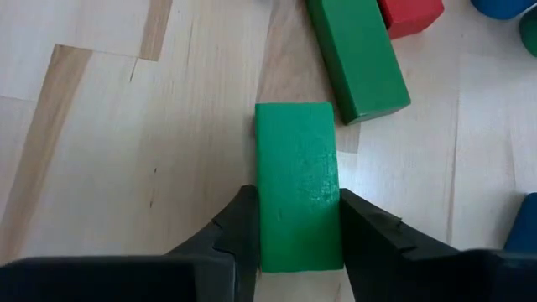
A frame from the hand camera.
The breadth of the short green block located at column 295, row 139 is about 2.6cm.
The longest visible dimension of the short green block located at column 295, row 139 is 5.3cm.
The depth of the short green block located at column 295, row 139 is 8.6cm.
